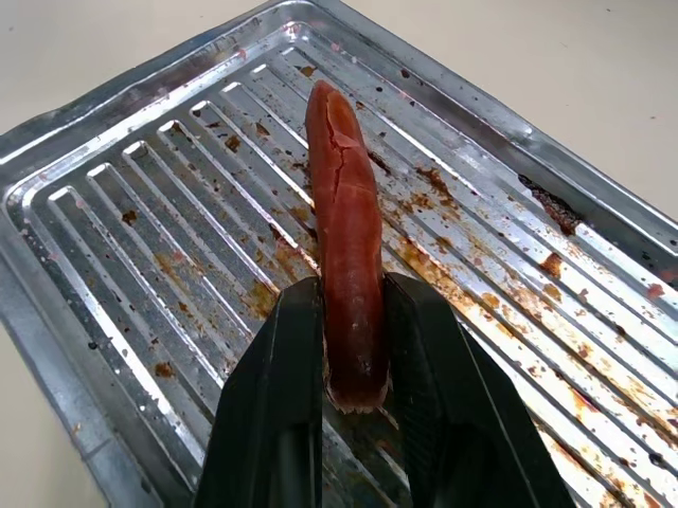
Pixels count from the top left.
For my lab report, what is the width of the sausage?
15 mm

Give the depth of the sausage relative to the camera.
106 mm

